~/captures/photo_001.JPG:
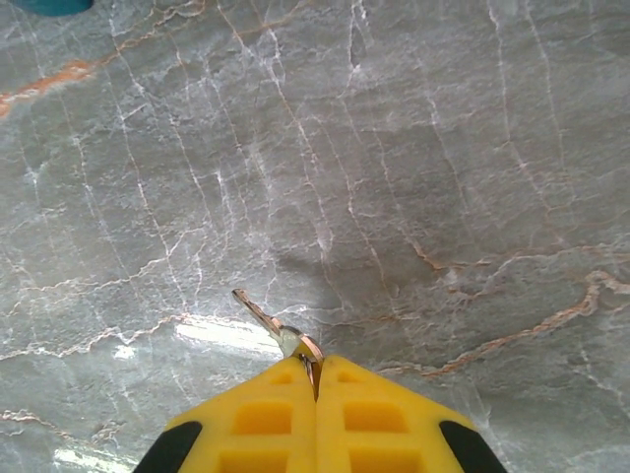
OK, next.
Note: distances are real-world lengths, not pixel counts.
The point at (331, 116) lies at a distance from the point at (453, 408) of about 87 millimeters.
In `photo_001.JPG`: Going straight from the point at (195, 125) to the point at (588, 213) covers 106 millimeters.
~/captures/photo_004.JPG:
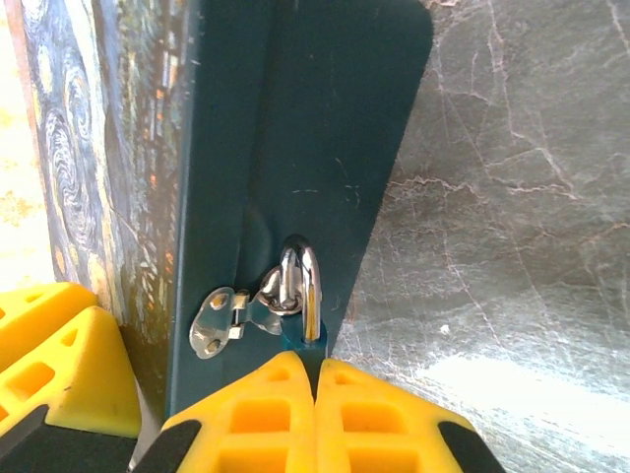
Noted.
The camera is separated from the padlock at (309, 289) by 99 millimeters.
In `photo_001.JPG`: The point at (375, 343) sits 108 millimeters from the camera.
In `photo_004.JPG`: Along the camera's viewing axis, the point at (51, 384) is 101 millimeters out.
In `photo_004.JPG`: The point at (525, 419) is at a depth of 110 millimeters.
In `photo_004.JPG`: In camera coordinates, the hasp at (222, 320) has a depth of 102 millimeters.
